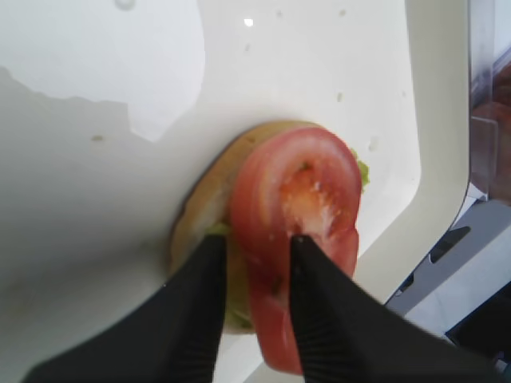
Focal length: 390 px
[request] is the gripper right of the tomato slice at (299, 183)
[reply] No.
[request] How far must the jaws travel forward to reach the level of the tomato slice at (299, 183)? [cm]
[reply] Roughly 1.6cm ahead of the tips.
